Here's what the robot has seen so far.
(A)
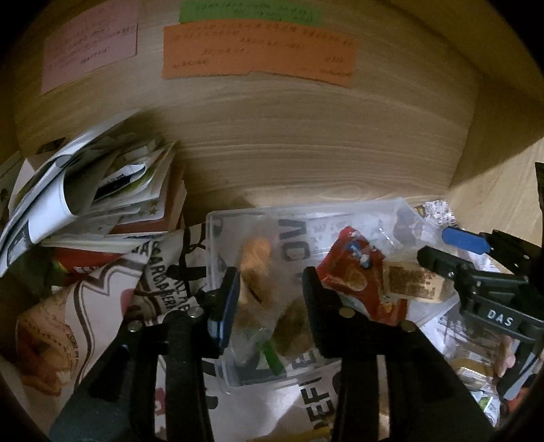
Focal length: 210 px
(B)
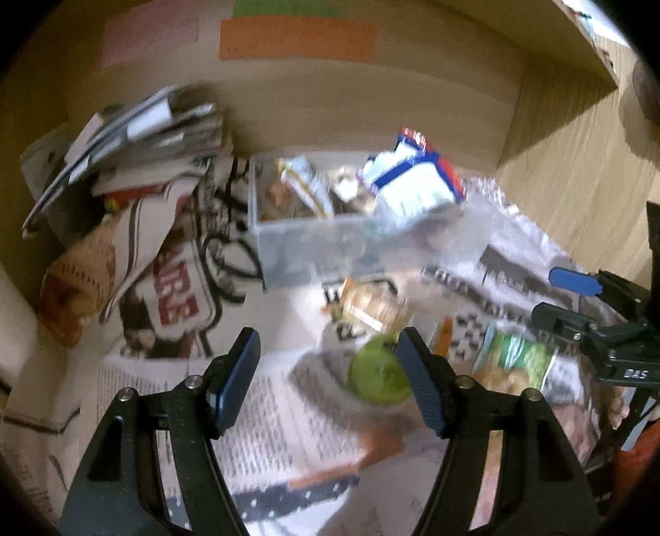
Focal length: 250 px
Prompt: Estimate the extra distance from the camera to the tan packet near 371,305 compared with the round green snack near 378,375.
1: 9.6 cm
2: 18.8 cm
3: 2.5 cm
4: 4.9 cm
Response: 4

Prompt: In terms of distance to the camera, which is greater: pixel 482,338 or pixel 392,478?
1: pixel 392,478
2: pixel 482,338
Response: 2

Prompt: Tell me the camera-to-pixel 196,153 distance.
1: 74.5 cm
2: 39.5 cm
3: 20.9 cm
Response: 3

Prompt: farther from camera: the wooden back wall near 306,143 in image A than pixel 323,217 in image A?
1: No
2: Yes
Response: 1

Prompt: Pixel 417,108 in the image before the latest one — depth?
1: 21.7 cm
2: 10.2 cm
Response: 1

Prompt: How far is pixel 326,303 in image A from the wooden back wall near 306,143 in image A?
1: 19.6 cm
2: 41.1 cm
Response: 1

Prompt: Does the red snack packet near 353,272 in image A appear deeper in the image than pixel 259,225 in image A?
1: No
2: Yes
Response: 1

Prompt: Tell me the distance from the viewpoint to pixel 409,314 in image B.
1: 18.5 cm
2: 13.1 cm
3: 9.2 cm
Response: 1

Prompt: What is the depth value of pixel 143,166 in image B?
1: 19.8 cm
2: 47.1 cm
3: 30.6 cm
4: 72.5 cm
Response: 1

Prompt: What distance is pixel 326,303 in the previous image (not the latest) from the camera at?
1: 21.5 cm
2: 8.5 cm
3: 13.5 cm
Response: 2

